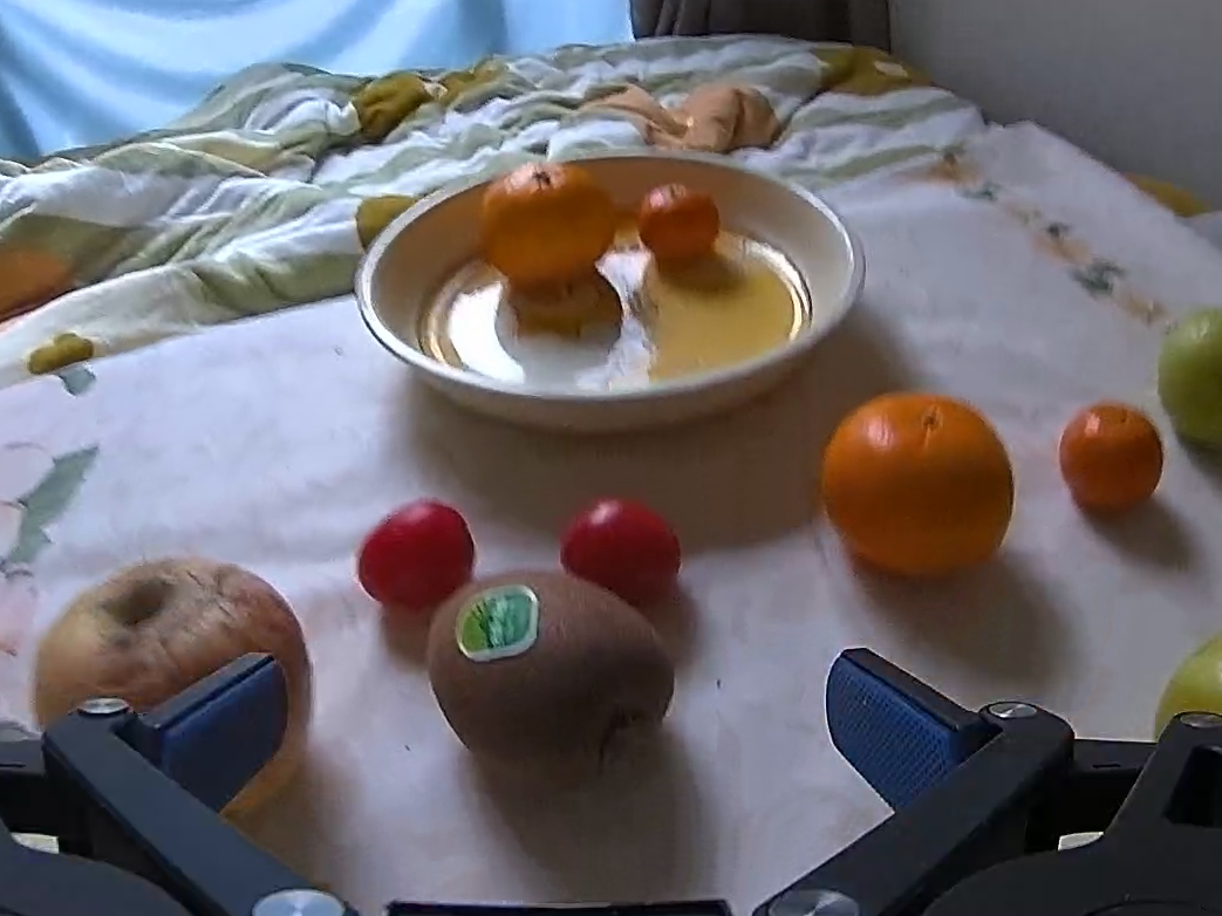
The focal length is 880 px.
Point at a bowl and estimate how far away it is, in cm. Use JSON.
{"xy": [422, 266], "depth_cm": 37.0}
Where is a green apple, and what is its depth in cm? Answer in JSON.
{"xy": [1215, 356], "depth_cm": 24.1}
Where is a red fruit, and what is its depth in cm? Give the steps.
Location: (422, 552)
Edge pixels: (369, 593), (464, 521)
Size in pixels = √((464 - 369)² + (593 - 521)²) = 119 px
True size ≈ 3.4 cm
Depth = focal length · true size / size in pixels = 880 · 3.4 / 119 = 25.1 cm
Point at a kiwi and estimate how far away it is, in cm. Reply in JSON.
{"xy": [545, 668], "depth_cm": 17.5}
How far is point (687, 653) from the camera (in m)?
0.23
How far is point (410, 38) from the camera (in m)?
1.41
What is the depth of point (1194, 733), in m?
0.08
